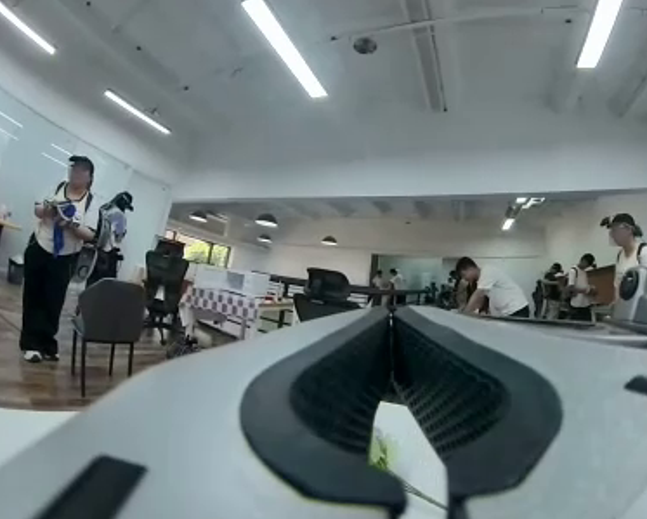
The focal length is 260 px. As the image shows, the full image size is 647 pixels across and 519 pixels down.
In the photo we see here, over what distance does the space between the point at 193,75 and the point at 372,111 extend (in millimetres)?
3004

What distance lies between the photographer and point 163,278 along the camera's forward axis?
10.670ft

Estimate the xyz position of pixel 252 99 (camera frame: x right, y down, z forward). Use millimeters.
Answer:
(-1327, -2577, 3910)

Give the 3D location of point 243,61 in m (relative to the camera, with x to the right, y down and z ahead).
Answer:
(-1.289, -2.658, 3.039)

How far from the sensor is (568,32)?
3.785 ft

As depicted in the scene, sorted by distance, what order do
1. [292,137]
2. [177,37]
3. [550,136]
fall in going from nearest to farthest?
[550,136], [177,37], [292,137]

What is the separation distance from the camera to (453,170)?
281.4 cm

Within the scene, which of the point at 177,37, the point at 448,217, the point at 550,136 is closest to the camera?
the point at 550,136

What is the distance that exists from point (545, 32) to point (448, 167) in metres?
1.956

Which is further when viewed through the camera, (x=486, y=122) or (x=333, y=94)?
(x=333, y=94)

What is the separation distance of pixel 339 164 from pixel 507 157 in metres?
2.342

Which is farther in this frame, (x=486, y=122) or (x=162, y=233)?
(x=162, y=233)

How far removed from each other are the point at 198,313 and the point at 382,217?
3.825 m

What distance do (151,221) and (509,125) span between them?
21.762 ft

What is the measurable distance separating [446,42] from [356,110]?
1.894 meters

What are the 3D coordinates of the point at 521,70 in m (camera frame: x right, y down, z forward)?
(2.219, -2.091, 1.880)

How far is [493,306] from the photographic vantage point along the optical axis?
2454 mm

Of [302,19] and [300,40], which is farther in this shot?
[300,40]

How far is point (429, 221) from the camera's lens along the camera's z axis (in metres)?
5.127

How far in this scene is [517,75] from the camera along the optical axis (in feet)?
6.465

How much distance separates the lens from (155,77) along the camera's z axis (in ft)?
11.746

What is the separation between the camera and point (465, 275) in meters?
2.608

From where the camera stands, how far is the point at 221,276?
3096mm
